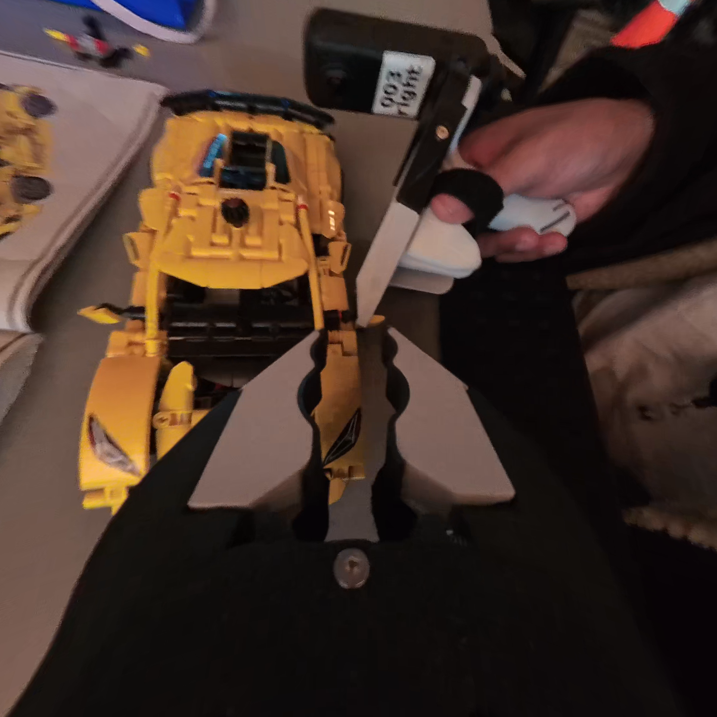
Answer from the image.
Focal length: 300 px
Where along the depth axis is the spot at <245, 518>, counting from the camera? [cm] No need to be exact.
6 cm
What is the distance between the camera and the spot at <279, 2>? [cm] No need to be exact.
37 cm
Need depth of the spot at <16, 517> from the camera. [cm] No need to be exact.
15 cm
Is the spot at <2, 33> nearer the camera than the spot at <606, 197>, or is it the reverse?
the spot at <606, 197>
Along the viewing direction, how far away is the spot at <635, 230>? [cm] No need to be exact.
20 cm
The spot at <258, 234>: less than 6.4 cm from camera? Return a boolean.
false
